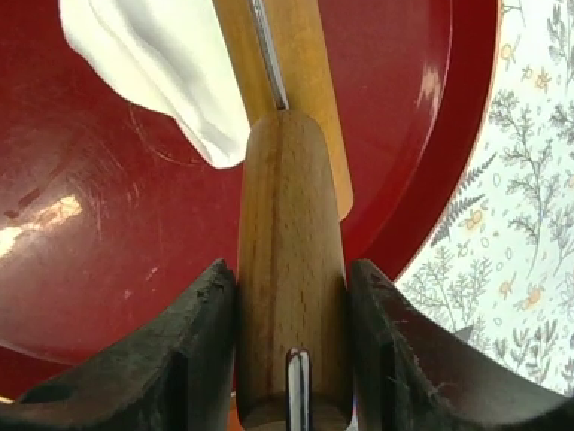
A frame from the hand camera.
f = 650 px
Operator: Note to self: check how much farther the point at (142, 306) is from the camera than the point at (462, 400). Tell me briefly.
Robot: The point at (142, 306) is farther by 236 millimeters.
Operator: Is the point at (81, 166) or the point at (316, 276) the nearer one? Tell me briefly.
Robot: The point at (316, 276) is nearer the lens.
Operator: What's nearer the camera in this picture, the point at (324, 79) or the point at (43, 315)? Tell me briefly.
Robot: The point at (324, 79) is nearer.
